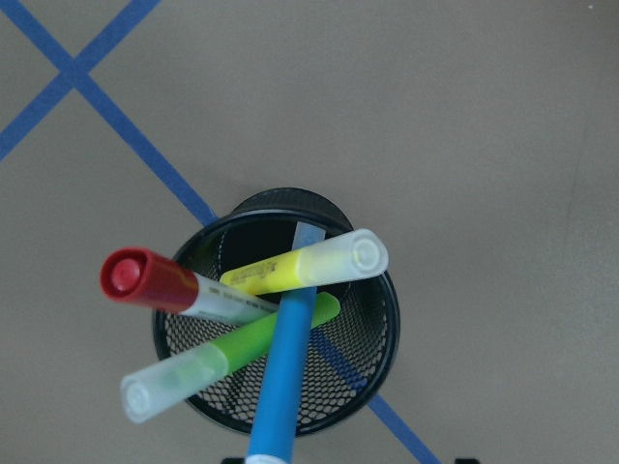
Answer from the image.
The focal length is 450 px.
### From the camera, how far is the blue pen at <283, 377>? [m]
0.159 m

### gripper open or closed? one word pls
Open

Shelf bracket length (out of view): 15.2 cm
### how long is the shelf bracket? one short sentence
The shelf bracket is 15.2 cm long.

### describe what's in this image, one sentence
A black mesh cup holding red, yellow, green and blue pens or markers sits on a grey surface marked with crossing blue lines.

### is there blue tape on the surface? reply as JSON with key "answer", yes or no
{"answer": "yes"}

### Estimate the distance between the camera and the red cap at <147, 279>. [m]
0.122 m

